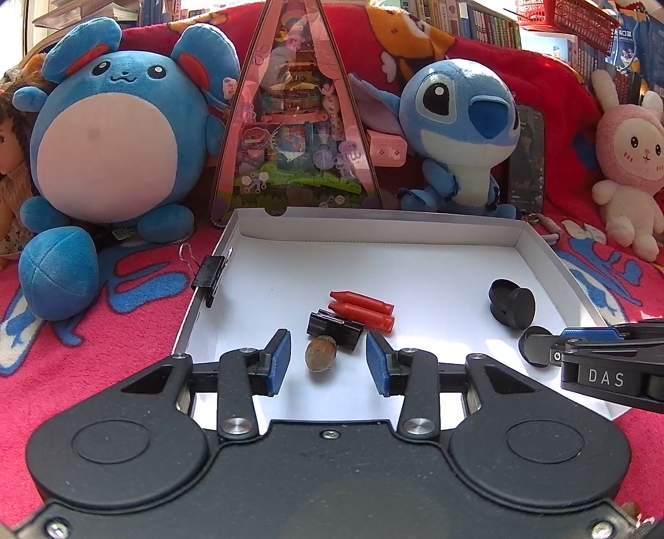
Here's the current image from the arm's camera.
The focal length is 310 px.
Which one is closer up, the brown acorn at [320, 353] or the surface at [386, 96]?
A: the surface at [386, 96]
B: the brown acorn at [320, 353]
B
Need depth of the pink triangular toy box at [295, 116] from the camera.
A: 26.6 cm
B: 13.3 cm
A
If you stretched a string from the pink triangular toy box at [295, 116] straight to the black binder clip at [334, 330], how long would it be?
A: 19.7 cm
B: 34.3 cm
A
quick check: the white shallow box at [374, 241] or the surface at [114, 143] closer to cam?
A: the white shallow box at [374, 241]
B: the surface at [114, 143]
B
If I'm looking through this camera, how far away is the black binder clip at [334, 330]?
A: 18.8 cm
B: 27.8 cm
A
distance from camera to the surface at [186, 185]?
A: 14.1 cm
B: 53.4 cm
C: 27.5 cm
C
